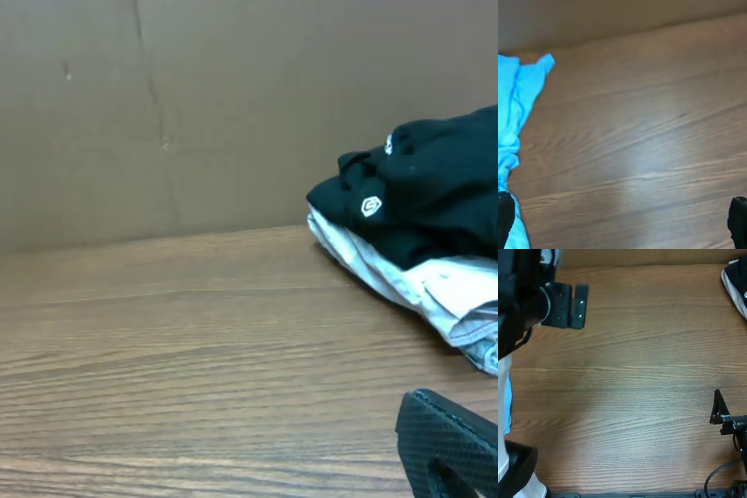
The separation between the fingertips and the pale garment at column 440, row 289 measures 11.9 in.
